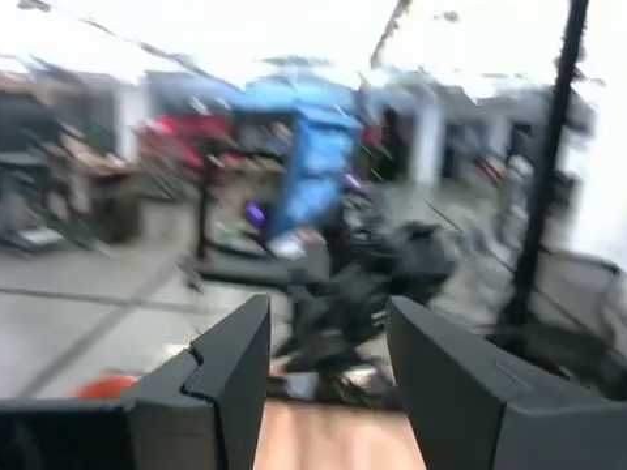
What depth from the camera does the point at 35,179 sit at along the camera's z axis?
3.748 metres

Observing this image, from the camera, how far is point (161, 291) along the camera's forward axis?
9.693 ft

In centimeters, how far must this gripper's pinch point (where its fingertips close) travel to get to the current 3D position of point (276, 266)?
118.2

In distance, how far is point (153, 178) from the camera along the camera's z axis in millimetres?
4102

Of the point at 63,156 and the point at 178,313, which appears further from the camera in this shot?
the point at 63,156

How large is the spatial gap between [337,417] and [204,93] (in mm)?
3735

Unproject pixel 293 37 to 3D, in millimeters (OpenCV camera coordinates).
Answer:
(-190, -1790, 3830)

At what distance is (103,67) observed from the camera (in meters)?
3.721

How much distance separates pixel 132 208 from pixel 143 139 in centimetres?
67.4

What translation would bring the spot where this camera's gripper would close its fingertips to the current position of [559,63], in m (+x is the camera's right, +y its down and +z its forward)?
(0.386, -0.294, 0.583)

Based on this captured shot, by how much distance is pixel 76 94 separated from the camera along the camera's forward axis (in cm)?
371.4

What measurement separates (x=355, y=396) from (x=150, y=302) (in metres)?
2.299

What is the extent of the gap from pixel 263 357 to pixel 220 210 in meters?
1.337

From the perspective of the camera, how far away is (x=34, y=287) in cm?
283.6

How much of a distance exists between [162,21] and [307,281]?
4028 mm

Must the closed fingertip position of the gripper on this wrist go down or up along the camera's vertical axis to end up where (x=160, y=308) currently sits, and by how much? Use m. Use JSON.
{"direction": "down", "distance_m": 0.467}

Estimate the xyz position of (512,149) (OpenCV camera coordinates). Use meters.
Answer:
(1.879, -0.809, 4.106)

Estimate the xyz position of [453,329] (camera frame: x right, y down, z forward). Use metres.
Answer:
(0.028, 0.019, 0.085)

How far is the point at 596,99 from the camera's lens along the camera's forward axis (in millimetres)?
3288

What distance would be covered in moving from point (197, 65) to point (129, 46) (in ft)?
2.034

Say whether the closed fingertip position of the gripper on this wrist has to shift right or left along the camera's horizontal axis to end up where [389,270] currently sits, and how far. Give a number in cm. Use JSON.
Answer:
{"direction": "right", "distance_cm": 7.4}

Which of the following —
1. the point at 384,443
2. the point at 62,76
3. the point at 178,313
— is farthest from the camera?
the point at 62,76

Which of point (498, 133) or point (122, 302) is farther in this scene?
point (498, 133)

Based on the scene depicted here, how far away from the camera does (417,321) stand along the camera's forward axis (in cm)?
8.9

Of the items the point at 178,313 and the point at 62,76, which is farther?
the point at 62,76

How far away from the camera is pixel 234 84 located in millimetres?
3935

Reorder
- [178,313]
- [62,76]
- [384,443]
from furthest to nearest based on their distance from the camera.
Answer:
[62,76], [178,313], [384,443]
